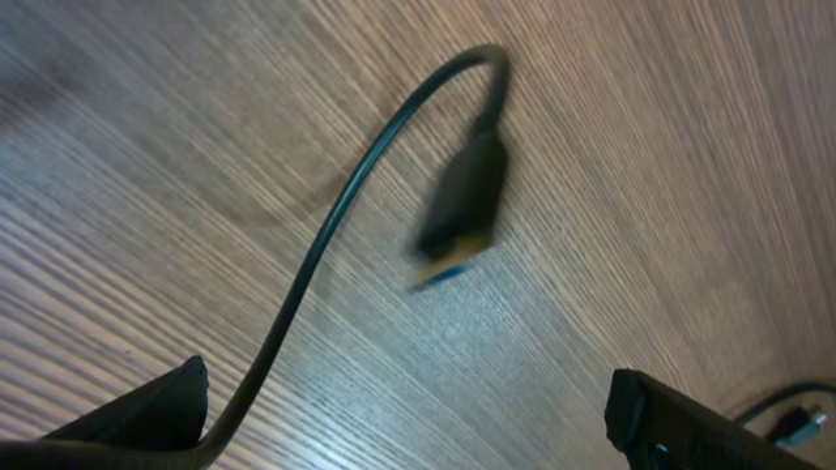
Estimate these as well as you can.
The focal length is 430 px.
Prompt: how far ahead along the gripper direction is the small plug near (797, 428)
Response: I'd say 15.8 centimetres.

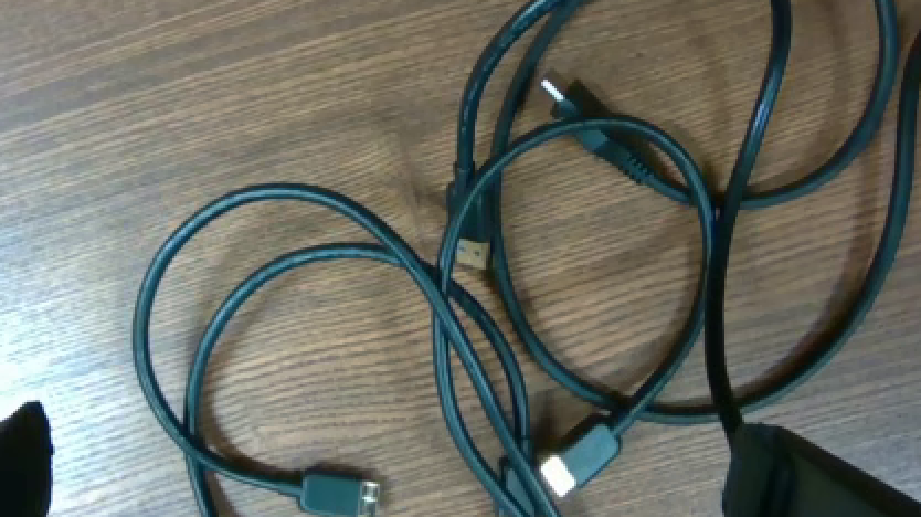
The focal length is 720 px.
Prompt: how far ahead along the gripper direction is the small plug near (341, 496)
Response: I'd say 10.6 centimetres.

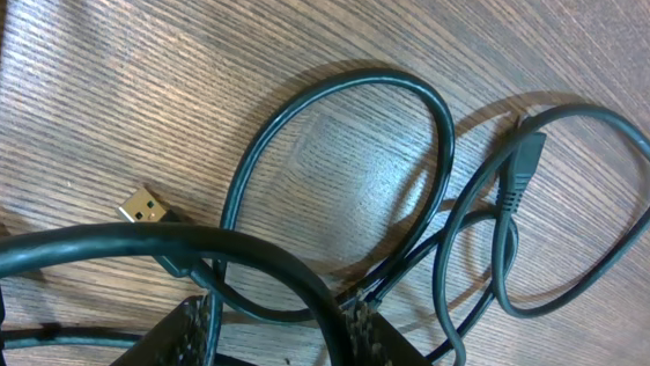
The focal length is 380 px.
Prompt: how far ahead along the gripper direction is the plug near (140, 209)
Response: I'd say 4.2 centimetres.

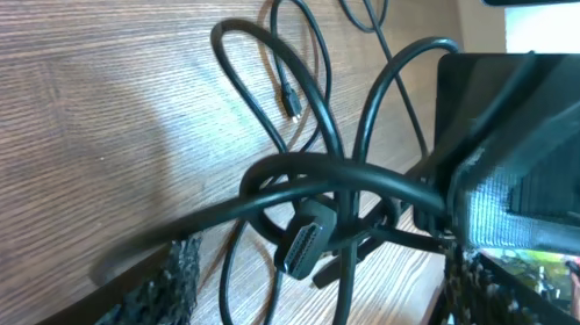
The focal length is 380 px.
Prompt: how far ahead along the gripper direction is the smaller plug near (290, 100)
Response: I'd say 22.5 centimetres.

